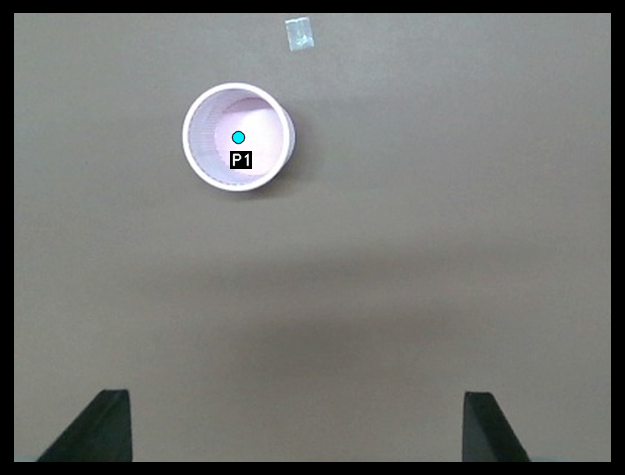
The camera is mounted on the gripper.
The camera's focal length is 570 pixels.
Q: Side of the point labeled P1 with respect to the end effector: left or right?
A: Left
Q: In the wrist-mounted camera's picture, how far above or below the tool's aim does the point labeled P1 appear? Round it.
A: Up: 8 centimeters
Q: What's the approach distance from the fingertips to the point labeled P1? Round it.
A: About 39 centimeters
